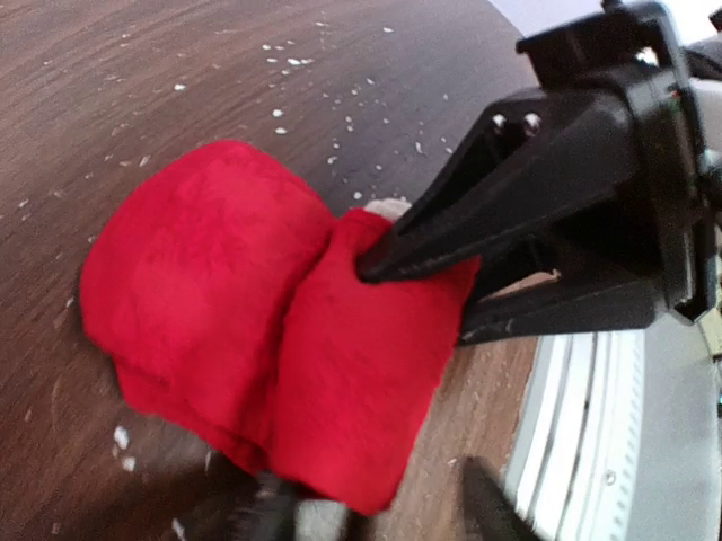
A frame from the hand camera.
Input: What's the z-distance of point 262,316 from the camera (cm)? Round it. Digits only.
Output: 9
Input: how far is point 161,247 from point 637,375 in real life
Report lengths in cm. Round it. Digits only.
Output: 31
Input: Give me the depth of point 543,284. Report lengths in cm. Round it. Digits only.
Output: 10
Input: Which sits in front relative to the camera, point 637,375 or point 58,173?
Output: point 58,173
Input: Compare the depth of point 467,333 and point 524,216. Which is farther?
Output: point 467,333
Input: Determine whether point 161,247 is located at a distance greater than 4 centimeters from the camera. (yes/no)
Output: Yes
